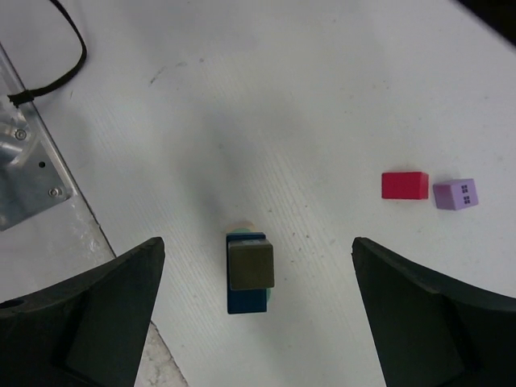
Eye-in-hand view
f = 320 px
Question: How far back from the lens is the purple cube? Answer in a sentence.
Answer: The distance from the camera to the purple cube is 13.4 in.

Question: How far back from the lens is the red block? Answer in a sentence.
Answer: The distance from the camera to the red block is 13.7 in.

Question: How wide should I open the fingers to get around the red block? Tell me briefly.
Answer: The red block has a width of 1.1 in.

Question: Give the true size of the red block along its longest axis. Answer in a sentence.
Answer: From one end to the other, the red block is roughly 2.0 in.

Question: Distance between the purple cube at (455, 195) and the red block at (398, 185) please
Answer in a sentence.
Answer: As the crow flies, the purple cube at (455, 195) to the red block at (398, 185) is 2.4 in.

